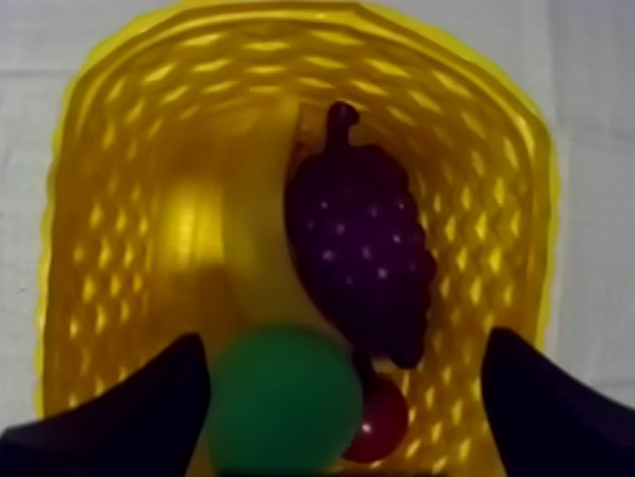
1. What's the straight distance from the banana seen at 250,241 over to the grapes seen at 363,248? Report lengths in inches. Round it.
Best guess: 2 inches.
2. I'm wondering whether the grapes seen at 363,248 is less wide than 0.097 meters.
yes
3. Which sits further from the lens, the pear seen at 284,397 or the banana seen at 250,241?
The banana is deeper.
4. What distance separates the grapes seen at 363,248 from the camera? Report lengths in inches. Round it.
Looks like 9 inches.
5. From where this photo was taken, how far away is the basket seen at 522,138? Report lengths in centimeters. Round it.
19 centimeters from the camera.
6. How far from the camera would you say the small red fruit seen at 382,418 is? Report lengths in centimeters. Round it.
Approximately 23 centimeters.
